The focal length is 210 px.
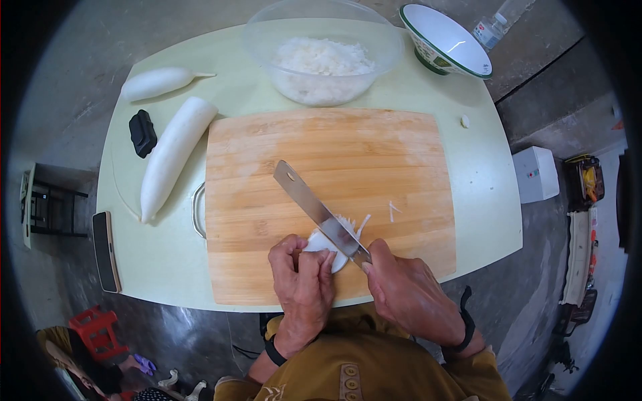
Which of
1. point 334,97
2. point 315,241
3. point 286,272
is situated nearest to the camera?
point 286,272

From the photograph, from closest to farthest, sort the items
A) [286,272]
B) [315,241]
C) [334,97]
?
[286,272] → [315,241] → [334,97]

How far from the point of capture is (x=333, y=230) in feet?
0.832

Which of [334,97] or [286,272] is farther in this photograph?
[334,97]

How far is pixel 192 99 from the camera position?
0.240 meters

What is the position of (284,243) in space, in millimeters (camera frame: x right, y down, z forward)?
(-37, 44, 213)

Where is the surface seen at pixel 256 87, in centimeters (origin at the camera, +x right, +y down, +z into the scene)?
(-10.9, -19.8, 30.6)

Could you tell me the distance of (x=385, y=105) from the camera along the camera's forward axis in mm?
316

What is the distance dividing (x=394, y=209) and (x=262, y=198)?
0.595 ft

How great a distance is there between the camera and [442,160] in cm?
29.2

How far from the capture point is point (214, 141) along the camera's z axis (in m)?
0.272

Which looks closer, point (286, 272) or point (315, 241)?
point (286, 272)

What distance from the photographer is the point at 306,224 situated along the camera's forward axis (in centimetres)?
26.7

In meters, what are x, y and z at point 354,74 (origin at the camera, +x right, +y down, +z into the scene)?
(0.054, -0.198, 0.273)

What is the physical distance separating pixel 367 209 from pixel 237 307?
237 mm

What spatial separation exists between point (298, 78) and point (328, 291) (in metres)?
0.296

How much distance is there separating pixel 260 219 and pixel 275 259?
76 mm

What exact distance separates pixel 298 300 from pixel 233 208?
150 mm

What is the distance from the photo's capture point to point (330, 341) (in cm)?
22.4

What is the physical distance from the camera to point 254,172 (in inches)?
10.60

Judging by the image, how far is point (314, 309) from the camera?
19.7 centimetres

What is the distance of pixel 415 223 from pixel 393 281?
142 millimetres
